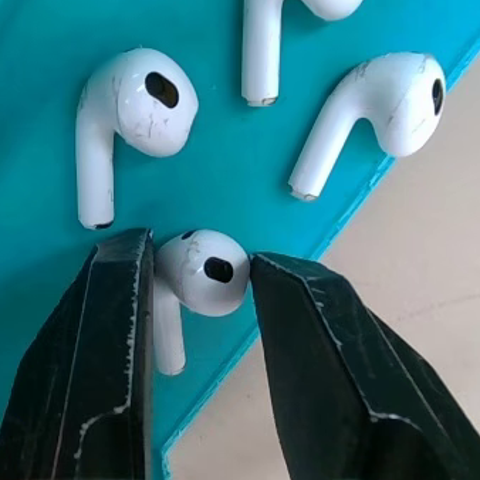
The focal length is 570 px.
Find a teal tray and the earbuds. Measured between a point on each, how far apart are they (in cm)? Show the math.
Teal tray: pixel (3, 259), depth: about 9.5 cm
Earbuds: pixel (139, 127), depth: about 8.3 cm
Difference across the image: about 3.1 cm
Depth difference = 9.5 - 8.3 = 1.2 cm
Straight-line distance = sqrt(difference across the image^2 + depth difference^2) = sqrt(3.1^2 + 1.2^2) = 3.3 cm
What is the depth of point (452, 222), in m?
0.110
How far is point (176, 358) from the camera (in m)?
0.106
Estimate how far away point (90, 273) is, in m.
0.079
